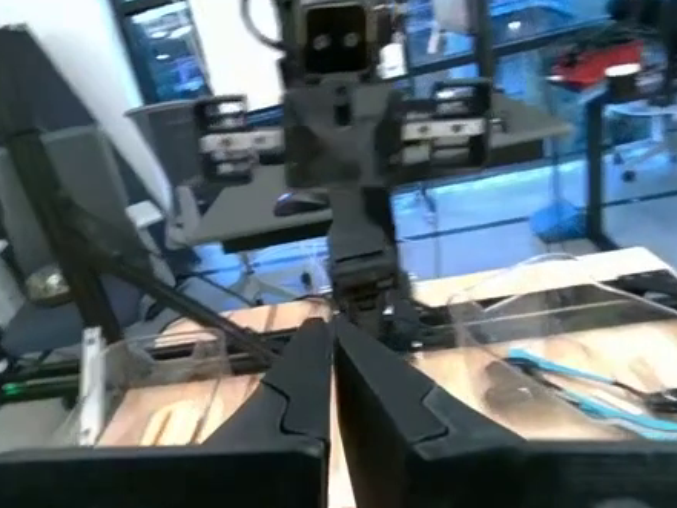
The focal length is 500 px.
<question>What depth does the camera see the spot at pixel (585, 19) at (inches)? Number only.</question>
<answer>116.8</answer>
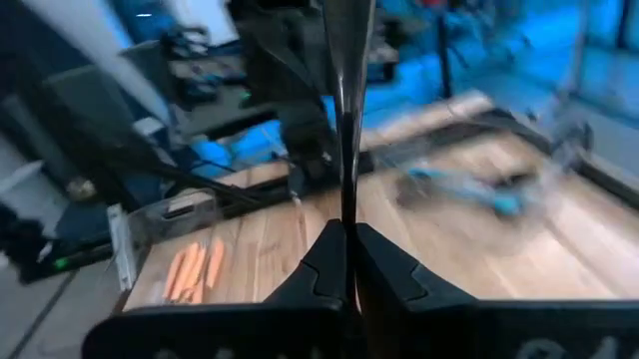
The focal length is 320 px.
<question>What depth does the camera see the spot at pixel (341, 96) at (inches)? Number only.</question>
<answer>3.7</answer>
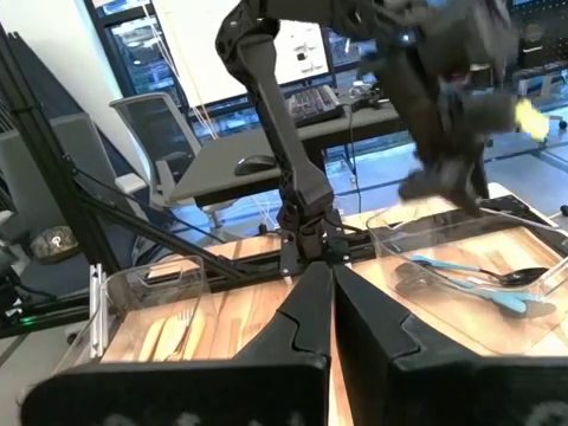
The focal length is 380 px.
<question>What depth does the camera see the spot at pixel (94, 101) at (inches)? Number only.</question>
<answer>125.8</answer>
